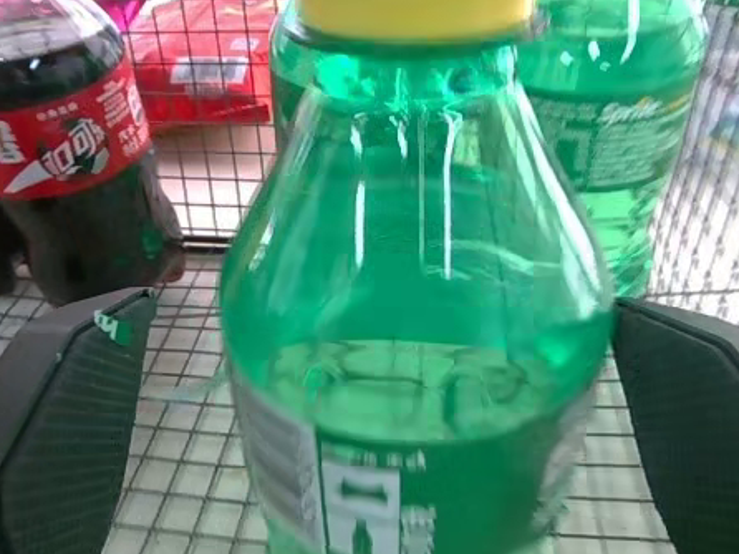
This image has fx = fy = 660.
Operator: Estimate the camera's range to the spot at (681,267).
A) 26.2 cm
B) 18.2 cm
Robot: A) 26.2 cm
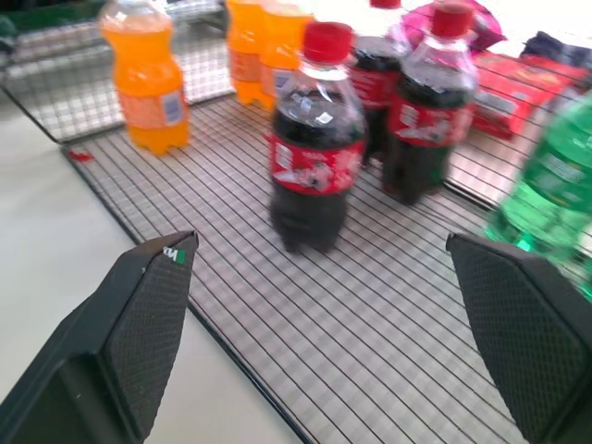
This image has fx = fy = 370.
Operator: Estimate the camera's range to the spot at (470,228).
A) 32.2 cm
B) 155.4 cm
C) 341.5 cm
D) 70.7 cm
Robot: A) 32.2 cm
